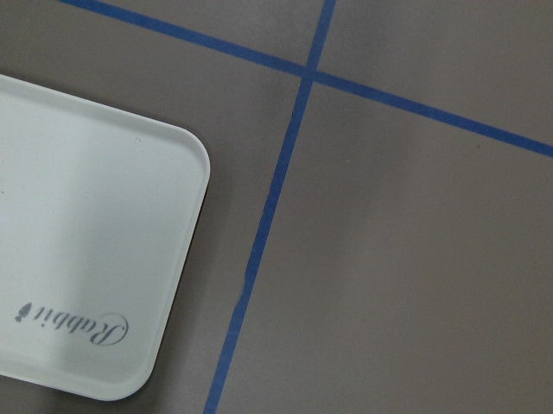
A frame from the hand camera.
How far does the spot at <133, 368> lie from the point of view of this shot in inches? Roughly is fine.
The camera is 13 in from the spot at <133, 368>.
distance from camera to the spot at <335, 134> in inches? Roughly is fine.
Around 14 in.
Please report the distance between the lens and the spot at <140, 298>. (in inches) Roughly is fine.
Depth: 13 in.
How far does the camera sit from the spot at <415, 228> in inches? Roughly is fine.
14 in.
